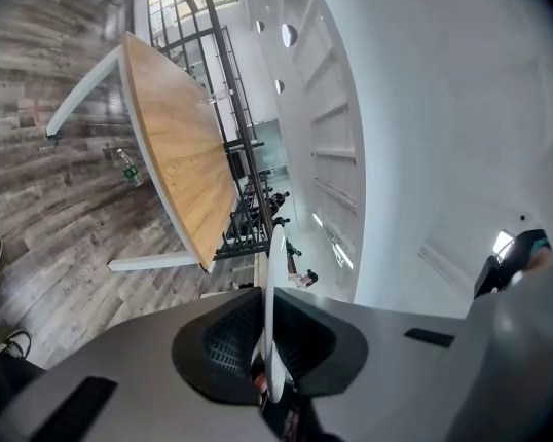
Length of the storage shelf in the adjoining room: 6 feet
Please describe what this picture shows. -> The picture shows a sideways, wide-angle view from a gripper holding a thin white object, with a wooden-topped table, a bottle on a wood-look floor, and a bright interior with dark railings in the background.
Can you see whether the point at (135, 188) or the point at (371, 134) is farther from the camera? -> The point at (371, 134)
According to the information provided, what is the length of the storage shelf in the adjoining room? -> 6 feet
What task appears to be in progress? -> The gripper appears to be holding or moving a thin white object near a table.
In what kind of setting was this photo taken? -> A bright indoor space with a wood-look floor
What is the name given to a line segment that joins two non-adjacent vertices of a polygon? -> Such a line segment is called a diagonal.
